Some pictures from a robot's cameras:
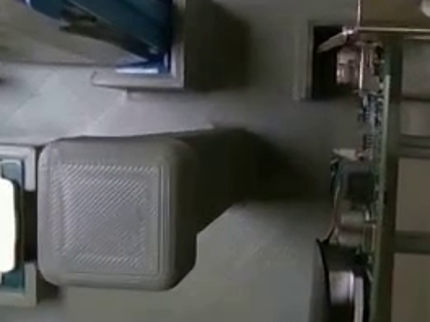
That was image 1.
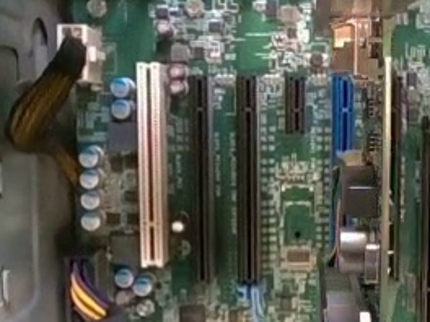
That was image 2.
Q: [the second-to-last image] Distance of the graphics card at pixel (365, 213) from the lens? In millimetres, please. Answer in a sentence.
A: The camera is separated from the graphics card at pixel (365, 213) by 184 mm.
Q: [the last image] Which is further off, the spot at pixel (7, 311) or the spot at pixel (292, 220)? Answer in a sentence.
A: Between the spot at pixel (7, 311) and the spot at pixel (292, 220), the object deeper in the scene is the spot at pixel (292, 220).
